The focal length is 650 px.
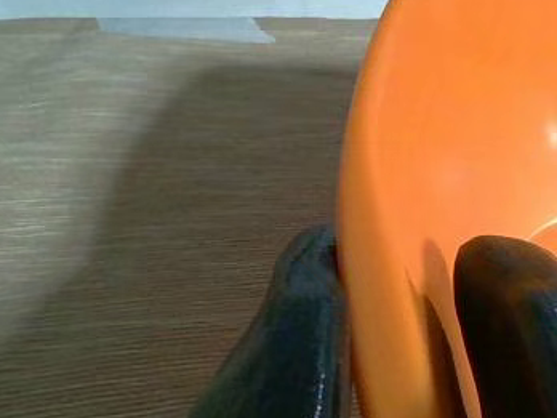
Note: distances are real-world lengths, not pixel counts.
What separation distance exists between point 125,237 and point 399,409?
0.132 metres

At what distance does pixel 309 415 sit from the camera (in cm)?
6.0

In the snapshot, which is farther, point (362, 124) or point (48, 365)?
point (48, 365)

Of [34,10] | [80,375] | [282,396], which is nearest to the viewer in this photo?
[282,396]

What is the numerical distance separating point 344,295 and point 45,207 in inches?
5.49

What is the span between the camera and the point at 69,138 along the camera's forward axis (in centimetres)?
21.7

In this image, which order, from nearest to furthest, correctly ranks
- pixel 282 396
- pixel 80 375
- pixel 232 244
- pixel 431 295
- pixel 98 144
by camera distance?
pixel 282 396
pixel 431 295
pixel 80 375
pixel 232 244
pixel 98 144

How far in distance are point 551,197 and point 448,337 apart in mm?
97

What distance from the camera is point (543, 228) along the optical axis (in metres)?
0.162

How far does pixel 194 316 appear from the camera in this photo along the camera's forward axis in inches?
6.67

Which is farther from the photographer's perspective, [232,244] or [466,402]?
[232,244]

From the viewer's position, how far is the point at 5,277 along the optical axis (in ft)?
0.583

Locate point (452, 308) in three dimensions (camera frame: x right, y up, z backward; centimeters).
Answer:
(2.6, -1.5, -9.4)

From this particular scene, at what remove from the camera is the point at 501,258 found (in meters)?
0.083

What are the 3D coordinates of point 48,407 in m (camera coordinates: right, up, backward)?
(-0.051, -0.045, -0.152)

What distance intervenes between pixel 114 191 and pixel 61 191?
0.050ft

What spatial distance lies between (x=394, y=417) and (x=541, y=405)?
0.016 m

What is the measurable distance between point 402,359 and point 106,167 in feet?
0.506

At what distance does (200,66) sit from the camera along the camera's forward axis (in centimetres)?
25.0

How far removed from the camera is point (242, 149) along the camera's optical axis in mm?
216

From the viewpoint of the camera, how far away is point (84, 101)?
231 millimetres

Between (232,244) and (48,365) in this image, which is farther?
(232,244)

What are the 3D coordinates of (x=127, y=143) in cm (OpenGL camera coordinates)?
(-4.8, 2.1, -21.7)
